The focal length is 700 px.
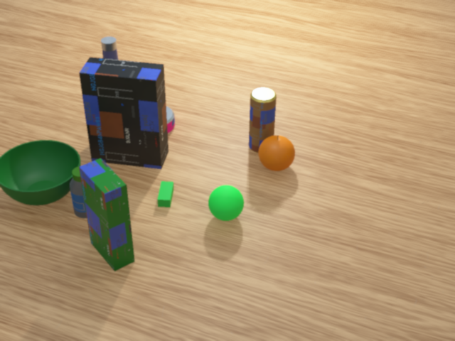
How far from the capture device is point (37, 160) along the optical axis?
140.6cm

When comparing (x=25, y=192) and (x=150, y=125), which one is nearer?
(x=25, y=192)

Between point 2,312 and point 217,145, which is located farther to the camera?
point 217,145

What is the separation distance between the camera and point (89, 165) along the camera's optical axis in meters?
1.159

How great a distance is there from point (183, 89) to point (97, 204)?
0.593 m

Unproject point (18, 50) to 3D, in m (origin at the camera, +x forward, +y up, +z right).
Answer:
(1.822, 0.313, -0.541)

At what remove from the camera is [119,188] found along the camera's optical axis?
3.662 feet

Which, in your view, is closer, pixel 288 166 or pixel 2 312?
pixel 2 312

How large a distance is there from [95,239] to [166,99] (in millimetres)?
511

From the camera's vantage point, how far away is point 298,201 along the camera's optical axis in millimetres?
1361

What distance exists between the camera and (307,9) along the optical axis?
2.022 metres

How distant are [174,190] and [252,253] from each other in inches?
9.02

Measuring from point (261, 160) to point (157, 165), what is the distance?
212 mm

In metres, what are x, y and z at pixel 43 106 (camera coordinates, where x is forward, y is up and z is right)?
(1.616, 0.148, -0.423)

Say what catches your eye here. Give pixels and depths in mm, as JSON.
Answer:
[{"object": "block", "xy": [166, 194], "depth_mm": 1345}, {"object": "box", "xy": [107, 213], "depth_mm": 1128}]

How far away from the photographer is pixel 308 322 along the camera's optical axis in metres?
1.127

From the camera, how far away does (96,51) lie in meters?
1.819

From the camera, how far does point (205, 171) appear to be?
4.696 feet
